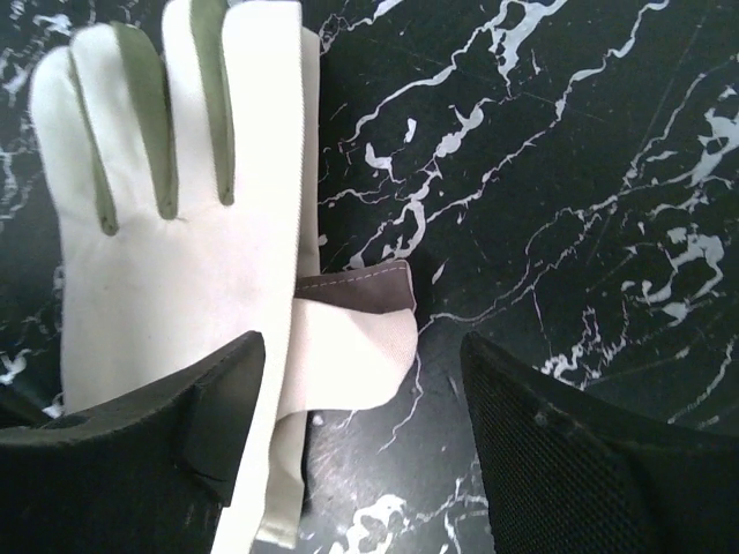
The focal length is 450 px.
the spot at (187, 526) depth estimate = 86 mm
the spot at (551, 141) depth estimate = 206 mm
the spot at (558, 52) depth estimate = 203 mm
the spot at (642, 90) depth estimate = 199 mm
the spot at (512, 435) depth estimate = 98 mm
the spot at (385, 474) depth estimate = 227 mm
sensor-to-spot at (297, 102) distance = 179 mm
the spot at (642, 90) → the spot at (187, 526) length = 234 mm
